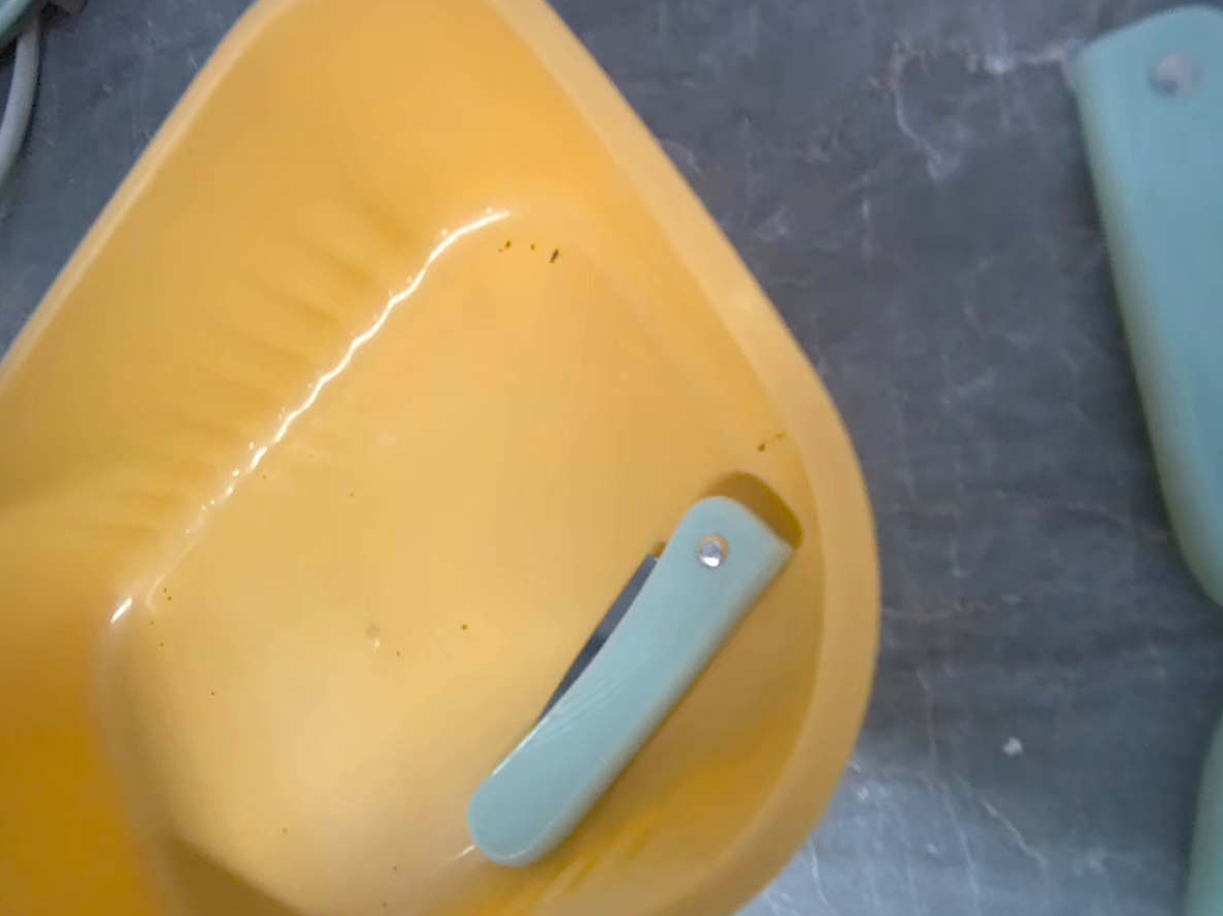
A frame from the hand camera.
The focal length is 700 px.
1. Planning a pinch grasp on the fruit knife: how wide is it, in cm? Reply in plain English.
Best guess: 2.2 cm.
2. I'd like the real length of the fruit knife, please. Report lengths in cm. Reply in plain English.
Around 9.8 cm long.
